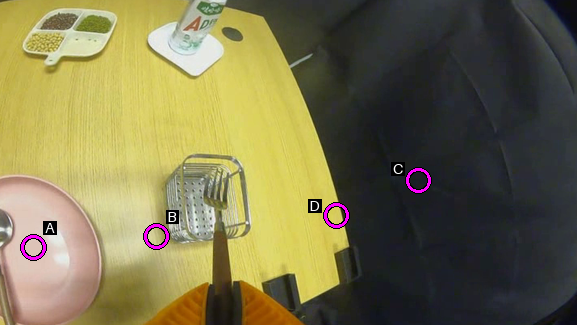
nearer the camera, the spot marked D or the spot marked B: The spot marked B
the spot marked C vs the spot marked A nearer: The spot marked A
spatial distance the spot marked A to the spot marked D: 52.7 cm
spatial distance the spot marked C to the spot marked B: 68.6 cm
